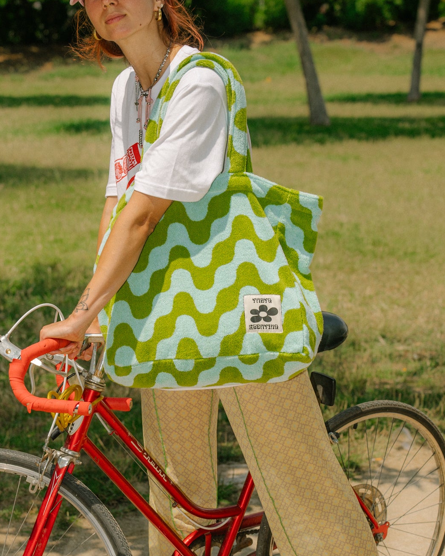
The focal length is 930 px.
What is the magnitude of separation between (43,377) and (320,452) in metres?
3.52

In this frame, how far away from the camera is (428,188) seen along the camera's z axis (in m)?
13.3

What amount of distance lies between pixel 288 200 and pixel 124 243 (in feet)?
1.52

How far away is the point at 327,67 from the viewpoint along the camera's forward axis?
1616 inches

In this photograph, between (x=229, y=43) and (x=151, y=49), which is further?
(x=229, y=43)

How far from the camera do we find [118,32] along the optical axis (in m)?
2.47

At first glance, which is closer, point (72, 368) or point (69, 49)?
point (72, 368)

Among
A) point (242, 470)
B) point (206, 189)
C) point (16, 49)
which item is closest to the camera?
point (206, 189)

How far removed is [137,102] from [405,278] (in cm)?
608

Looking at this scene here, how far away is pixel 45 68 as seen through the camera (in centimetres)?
4224

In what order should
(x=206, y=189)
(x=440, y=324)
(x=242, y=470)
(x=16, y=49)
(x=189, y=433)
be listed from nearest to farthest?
(x=206, y=189), (x=189, y=433), (x=242, y=470), (x=440, y=324), (x=16, y=49)

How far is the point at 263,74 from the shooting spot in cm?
3779

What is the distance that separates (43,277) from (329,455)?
5660 millimetres

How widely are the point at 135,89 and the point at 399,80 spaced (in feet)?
116

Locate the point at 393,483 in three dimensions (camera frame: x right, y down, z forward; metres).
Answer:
(0.77, 0.93, 4.18)

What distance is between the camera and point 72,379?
2.47 meters

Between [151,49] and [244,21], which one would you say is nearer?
[151,49]

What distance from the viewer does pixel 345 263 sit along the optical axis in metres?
8.94

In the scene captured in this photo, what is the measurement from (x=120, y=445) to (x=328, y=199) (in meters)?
8.10

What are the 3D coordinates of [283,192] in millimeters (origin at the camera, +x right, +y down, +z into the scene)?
(161, -225, 2456)

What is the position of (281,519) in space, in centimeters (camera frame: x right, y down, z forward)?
(17, 69, 263)

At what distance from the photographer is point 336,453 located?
12.2 ft

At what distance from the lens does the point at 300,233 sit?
251cm
